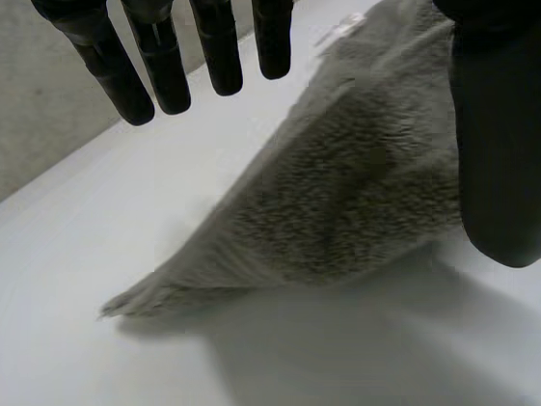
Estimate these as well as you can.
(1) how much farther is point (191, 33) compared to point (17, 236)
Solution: ~208 mm.
